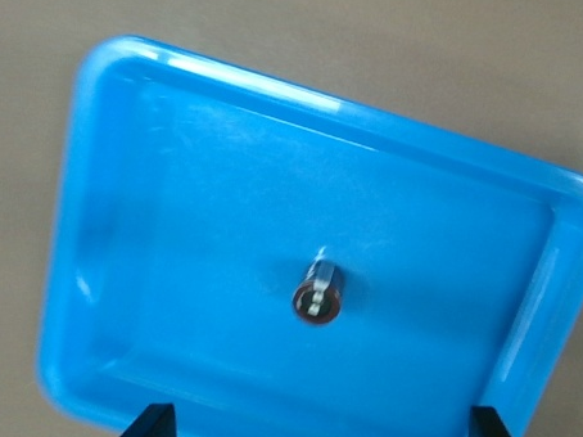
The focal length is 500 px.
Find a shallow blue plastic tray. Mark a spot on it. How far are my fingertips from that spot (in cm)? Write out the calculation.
Where the fingertips would meet: pixel (322, 434), depth ~ 16.4 cm
Shallow blue plastic tray: pixel (216, 175), depth ~ 33.0 cm
Forward = object depth - fingertip depth = 33.0 - 16.4 = 16.6 cm
Right of the fingertips ~ -8.1 cm
Down from the fingertips ~ -10.9 cm
Total distance = sqrt(forward**2 + right**2 + down**2) = sqrt(16.6**2 + (-8.1)**2 + (-10.9)**2) = 21.4 cm
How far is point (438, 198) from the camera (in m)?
0.327
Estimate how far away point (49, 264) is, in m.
0.353
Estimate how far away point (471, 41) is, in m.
0.302
